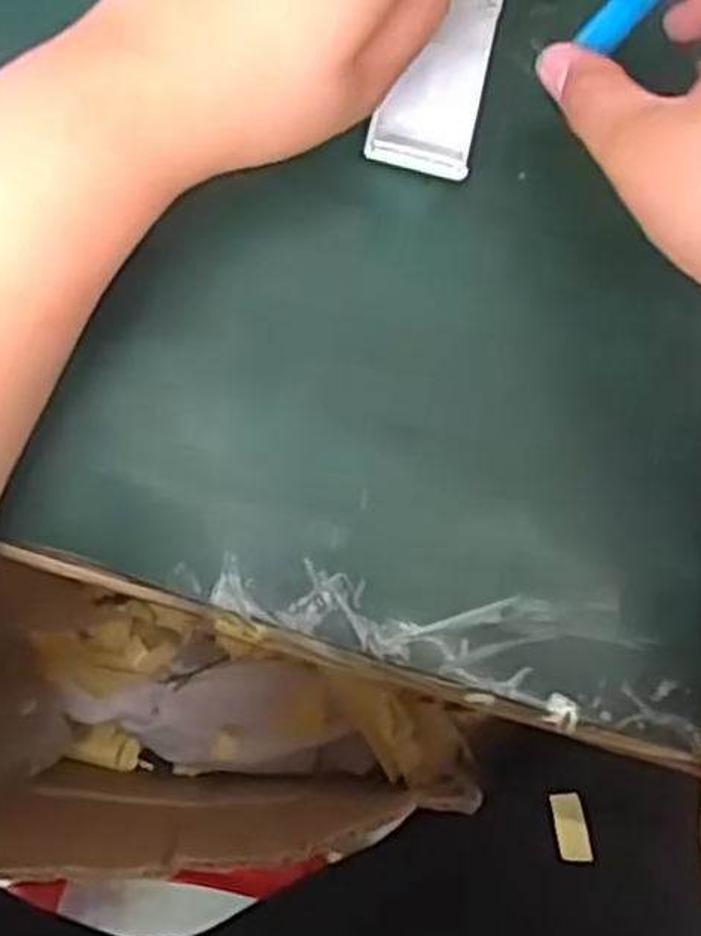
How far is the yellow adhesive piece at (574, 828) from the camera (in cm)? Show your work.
Edge pixels: (563, 792), (579, 864)
Real size: about 3.8 cm
Size in pixels = sqrt((579 - 563)^2 + (864 - 792)^2) = 74 px
Focal length: about 980 px
Distance from the camera = focal length * real size / size in pixels = 980 * 3.8 / 74 = 50.3 cm
